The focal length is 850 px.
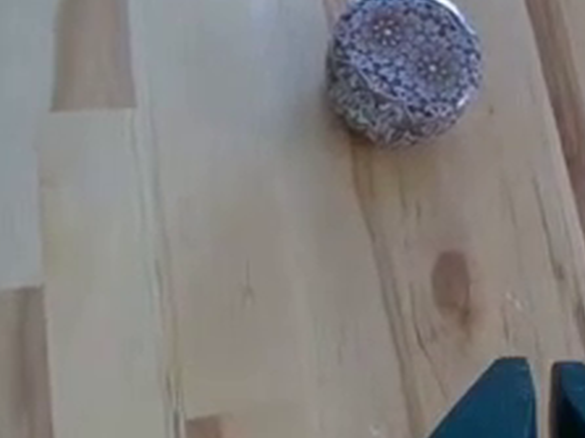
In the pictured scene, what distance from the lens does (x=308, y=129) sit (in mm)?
370

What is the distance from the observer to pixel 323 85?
0.378 m

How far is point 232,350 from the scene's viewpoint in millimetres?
335

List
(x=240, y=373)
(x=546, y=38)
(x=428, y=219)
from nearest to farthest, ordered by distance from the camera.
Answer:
(x=240, y=373)
(x=428, y=219)
(x=546, y=38)

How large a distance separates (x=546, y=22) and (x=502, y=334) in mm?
160

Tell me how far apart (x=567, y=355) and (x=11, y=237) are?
22.4 centimetres

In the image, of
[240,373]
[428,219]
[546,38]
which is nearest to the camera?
[240,373]

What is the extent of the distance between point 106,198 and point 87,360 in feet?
0.208

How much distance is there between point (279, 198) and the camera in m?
0.358

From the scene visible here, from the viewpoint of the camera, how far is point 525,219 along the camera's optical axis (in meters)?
0.367

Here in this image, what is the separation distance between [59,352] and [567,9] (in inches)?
10.93

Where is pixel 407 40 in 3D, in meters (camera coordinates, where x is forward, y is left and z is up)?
(0.344, -0.047, 0.072)

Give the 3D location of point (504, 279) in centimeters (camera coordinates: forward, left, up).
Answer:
(35.6, -9.1, -2.6)

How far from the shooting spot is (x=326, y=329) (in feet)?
1.120

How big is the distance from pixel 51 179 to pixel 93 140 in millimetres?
22

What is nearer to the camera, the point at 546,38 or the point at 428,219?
the point at 428,219

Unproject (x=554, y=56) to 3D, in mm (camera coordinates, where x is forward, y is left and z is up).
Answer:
(397, -126, 79)

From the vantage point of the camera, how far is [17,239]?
341 mm

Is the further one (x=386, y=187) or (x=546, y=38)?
(x=546, y=38)

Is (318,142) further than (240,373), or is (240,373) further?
(318,142)

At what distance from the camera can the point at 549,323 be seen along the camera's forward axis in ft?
1.152

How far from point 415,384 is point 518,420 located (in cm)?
26.1

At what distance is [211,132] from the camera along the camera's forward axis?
0.364 m
